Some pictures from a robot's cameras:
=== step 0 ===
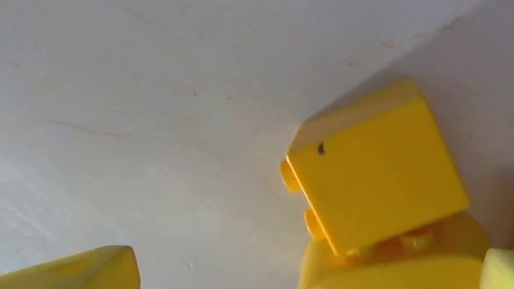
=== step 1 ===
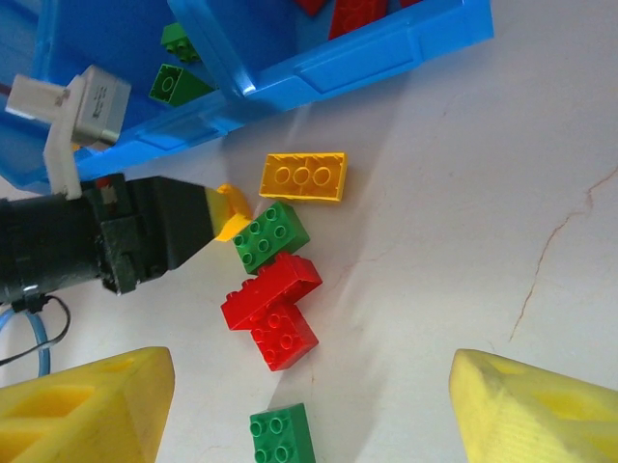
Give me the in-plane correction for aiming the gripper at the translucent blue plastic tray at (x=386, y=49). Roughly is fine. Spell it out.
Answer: Forty-three millimetres to the right, sixty-nine millimetres up
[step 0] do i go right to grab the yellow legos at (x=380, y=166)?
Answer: Yes
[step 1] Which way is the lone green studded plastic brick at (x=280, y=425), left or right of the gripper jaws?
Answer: Left
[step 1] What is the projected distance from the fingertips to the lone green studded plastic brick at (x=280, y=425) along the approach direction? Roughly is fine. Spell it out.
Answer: Eighty-three millimetres
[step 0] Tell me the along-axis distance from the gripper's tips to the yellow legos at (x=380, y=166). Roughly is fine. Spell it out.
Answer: Twenty-five millimetres
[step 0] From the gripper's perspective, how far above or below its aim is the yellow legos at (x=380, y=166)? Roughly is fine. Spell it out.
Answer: Nine millimetres up
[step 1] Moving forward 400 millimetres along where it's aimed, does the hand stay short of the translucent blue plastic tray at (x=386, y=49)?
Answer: No
